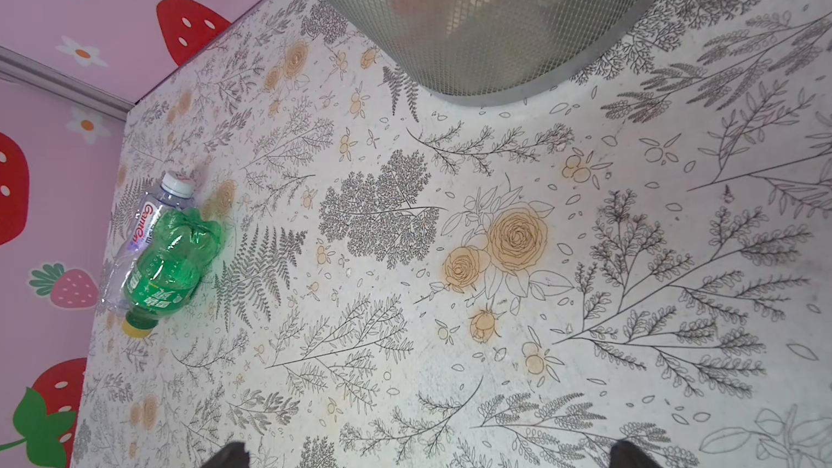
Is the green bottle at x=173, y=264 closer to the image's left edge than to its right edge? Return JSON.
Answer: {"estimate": "yes"}
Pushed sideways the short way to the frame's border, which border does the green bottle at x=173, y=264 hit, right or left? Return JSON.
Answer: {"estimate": "left"}
